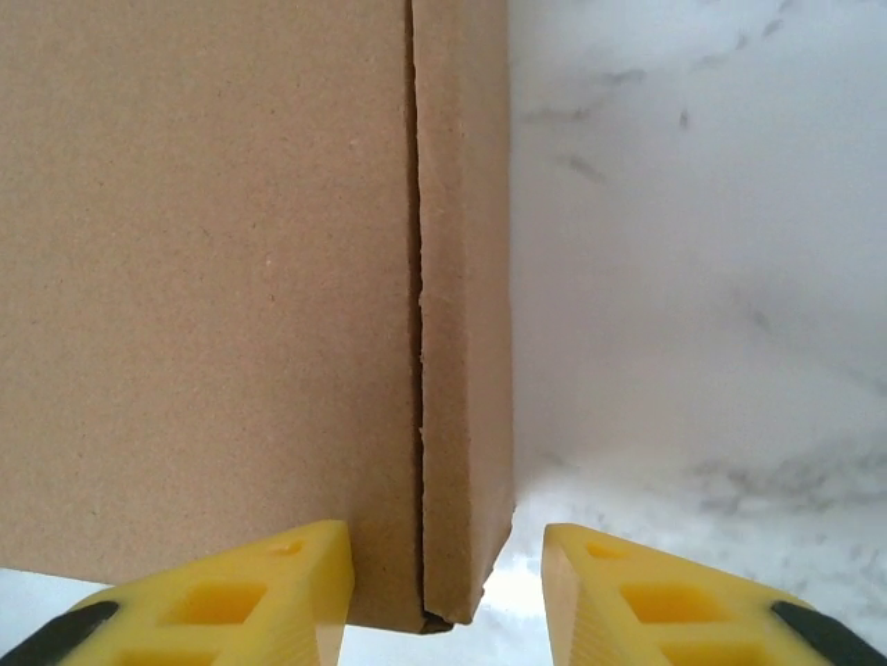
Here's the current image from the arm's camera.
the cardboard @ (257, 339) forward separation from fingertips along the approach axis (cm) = 2.6
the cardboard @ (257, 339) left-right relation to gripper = left
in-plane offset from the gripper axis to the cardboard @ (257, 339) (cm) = left: 3.7 / up: 2.7
